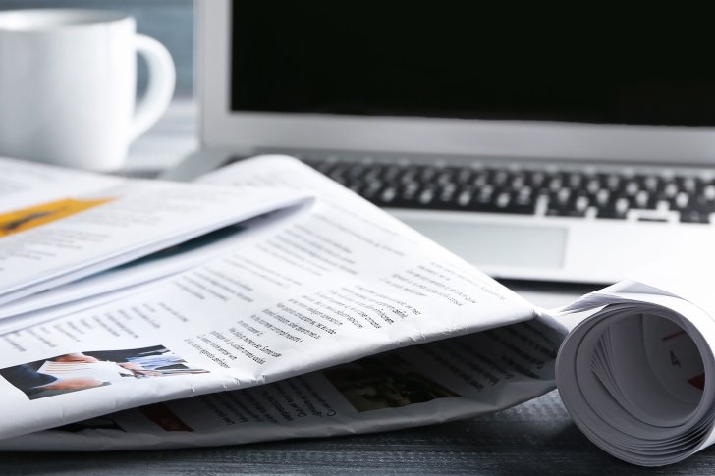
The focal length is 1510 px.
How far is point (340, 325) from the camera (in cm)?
60.4
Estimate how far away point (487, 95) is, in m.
0.89
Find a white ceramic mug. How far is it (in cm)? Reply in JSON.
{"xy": [67, 85], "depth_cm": 92.1}
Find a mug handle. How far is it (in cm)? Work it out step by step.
Location: (155, 84)
Edges: (146, 131), (158, 41)
Span in pixels = √((158 - 146)² + (131 - 41)²) = 91 px
Real span ≈ 5.9 cm
Distance from the camera = focal length × real span / span in pixels = 1510 × 5.9 / 91 = 97.9 cm
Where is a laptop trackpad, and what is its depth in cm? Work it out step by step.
Location: (498, 241)
Edges: (398, 216), (563, 251)
Span in pixels = √((563 - 398)² + (251 - 216)²) = 169 px
Real span ≈ 8.3 cm
Distance from the camera = focal length × real span / span in pixels = 1510 × 8.3 / 169 = 74.2 cm
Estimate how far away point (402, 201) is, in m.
0.79
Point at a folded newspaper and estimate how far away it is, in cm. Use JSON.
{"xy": [254, 343], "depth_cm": 60.6}
